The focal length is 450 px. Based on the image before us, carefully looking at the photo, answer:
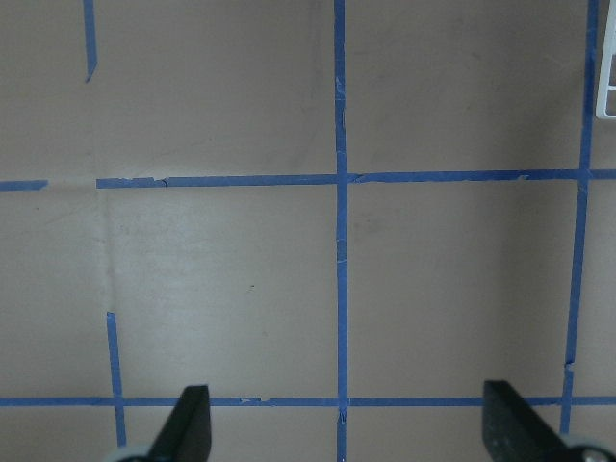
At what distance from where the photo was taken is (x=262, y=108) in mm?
441

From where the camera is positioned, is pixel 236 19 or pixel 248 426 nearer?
pixel 236 19

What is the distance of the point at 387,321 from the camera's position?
46.9 cm

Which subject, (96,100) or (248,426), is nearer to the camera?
(96,100)

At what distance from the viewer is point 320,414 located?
0.487m

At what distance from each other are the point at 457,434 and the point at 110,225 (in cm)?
43.2

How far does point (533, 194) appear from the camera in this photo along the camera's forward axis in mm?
444

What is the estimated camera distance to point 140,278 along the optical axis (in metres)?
0.471

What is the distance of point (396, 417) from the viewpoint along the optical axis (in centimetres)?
48.4

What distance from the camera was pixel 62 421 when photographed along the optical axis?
0.499 m

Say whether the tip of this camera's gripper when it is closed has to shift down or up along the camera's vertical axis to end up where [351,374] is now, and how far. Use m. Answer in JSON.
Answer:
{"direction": "down", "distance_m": 0.096}

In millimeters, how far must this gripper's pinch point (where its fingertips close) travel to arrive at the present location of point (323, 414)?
356

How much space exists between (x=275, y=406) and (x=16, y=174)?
365 mm

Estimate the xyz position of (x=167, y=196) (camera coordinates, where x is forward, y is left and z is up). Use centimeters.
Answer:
(45.8, 14.5, 3.5)

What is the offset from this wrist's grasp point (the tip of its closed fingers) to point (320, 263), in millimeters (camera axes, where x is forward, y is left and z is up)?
(302, 1, 24)

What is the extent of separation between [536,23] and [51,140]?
48.8 cm

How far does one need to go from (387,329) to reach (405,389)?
0.229ft

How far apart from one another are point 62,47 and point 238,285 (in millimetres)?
293

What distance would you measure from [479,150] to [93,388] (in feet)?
1.573

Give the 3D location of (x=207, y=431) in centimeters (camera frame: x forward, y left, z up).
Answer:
(14.2, 3.3, -6.4)

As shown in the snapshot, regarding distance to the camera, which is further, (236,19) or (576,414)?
(576,414)

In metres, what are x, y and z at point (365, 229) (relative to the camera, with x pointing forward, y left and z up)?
(0.456, -0.056, 0.002)

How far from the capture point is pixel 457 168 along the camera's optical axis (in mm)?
443

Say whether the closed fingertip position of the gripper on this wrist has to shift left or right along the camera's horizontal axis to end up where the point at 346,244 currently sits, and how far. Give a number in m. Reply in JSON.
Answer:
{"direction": "right", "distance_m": 0.025}

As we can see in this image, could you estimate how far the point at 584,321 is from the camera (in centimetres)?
46.2
